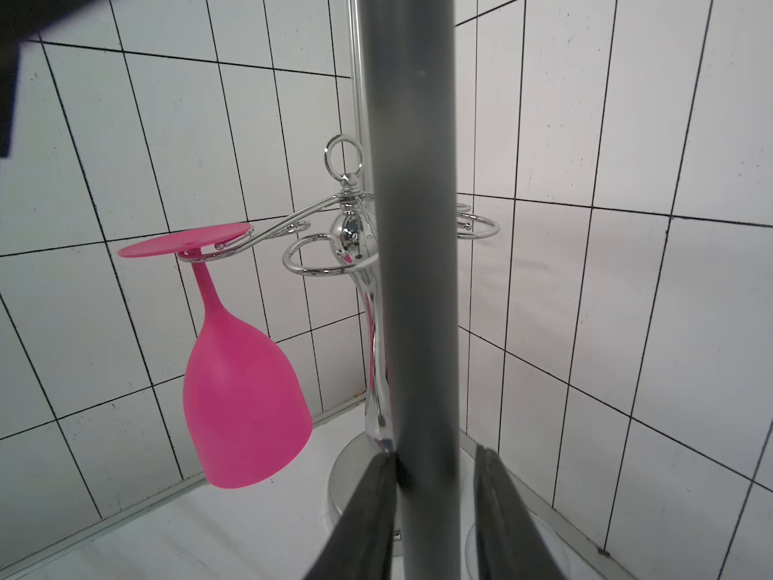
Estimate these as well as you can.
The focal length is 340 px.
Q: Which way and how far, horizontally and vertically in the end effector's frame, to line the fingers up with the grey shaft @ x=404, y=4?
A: 0.2 inches to the left and 4.0 inches up.
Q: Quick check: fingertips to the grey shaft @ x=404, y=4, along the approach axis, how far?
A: Approximately 0.5 inches.
